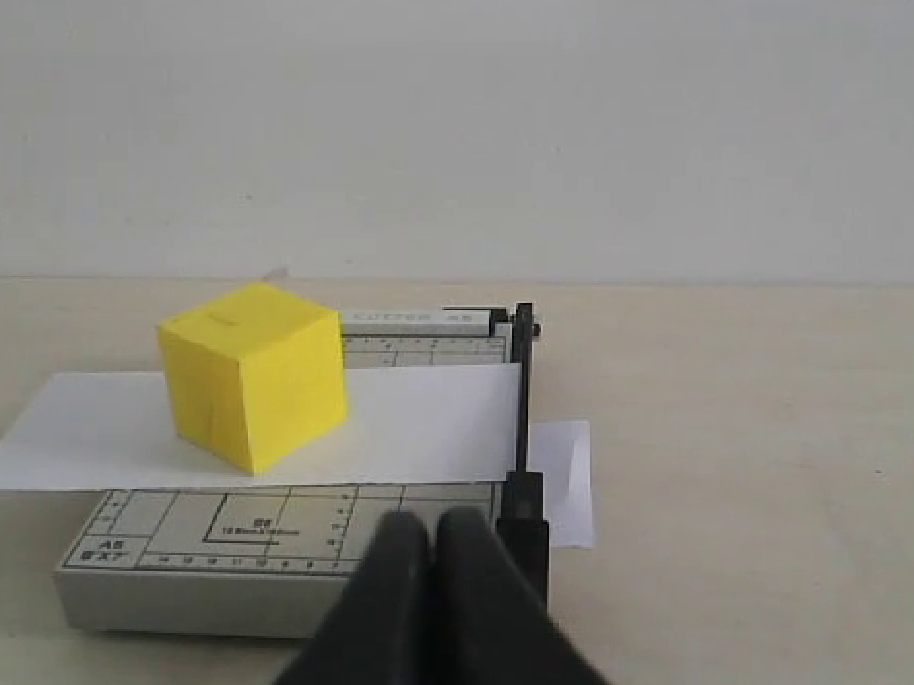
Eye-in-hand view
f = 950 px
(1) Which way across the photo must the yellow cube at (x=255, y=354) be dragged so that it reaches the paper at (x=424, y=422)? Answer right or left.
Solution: right
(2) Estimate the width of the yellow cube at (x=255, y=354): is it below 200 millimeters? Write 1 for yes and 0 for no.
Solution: 1
